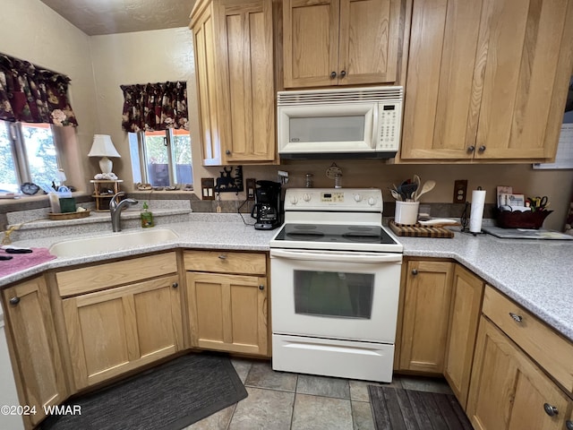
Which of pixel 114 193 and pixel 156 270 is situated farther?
pixel 114 193

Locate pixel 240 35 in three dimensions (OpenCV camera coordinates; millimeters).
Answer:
(-298, -1160, 1583)

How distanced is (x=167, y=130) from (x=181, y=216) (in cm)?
84

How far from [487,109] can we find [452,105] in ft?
0.62

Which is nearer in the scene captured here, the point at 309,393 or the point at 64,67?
the point at 309,393

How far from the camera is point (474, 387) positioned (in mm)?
1154

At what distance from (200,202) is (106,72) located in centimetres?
142

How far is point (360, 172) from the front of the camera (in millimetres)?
1922

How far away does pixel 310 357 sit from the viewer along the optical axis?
5.10 feet

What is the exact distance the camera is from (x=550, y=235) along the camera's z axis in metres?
1.54

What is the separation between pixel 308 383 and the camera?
1.56 metres

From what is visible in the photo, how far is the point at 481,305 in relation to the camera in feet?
3.70

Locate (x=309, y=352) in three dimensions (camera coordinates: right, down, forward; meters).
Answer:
(0.14, 0.87, 1.55)

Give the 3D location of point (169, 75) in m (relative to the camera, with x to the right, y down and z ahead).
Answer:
(-1.01, -1.20, 2.11)

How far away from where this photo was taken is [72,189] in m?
2.06

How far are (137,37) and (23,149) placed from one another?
1.26 m

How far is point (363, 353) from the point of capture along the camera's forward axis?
149 cm

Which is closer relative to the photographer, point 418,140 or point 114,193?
point 418,140

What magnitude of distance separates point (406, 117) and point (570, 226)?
141cm

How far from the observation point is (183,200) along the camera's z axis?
2217 millimetres

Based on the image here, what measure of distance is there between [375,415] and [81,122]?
9.83 ft
